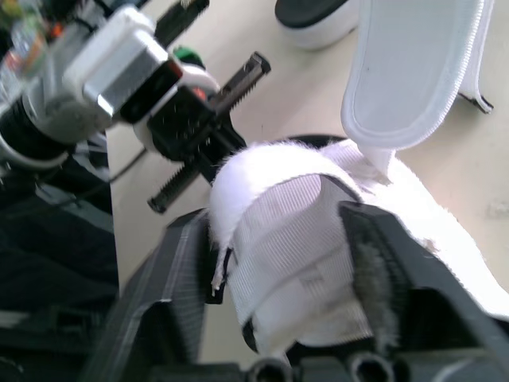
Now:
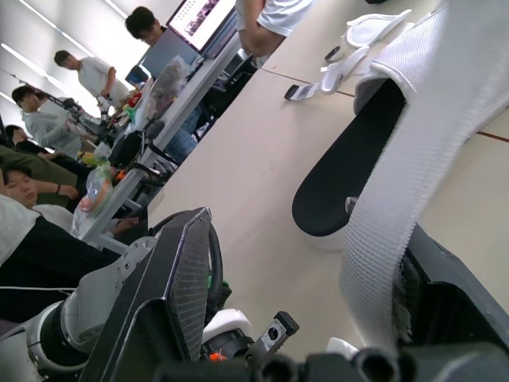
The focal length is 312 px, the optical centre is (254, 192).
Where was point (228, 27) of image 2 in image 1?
out of view
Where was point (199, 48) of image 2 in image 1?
out of view
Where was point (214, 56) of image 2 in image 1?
out of view
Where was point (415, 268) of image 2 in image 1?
on the gripper
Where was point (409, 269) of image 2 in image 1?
on the gripper
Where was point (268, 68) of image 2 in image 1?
out of view
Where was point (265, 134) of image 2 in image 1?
out of view
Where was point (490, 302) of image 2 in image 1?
on the gripper
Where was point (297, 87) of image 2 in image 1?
out of view
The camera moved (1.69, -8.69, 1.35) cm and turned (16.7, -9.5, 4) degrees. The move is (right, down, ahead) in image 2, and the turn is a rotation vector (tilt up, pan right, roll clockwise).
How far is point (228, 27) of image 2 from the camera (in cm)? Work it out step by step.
Same point in image 1: out of view, so can't triangulate
Estimated depth ≈ 122.0 cm
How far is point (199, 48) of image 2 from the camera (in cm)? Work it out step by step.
Same point in image 1: out of view, so can't triangulate
Estimated depth ≈ 132.6 cm
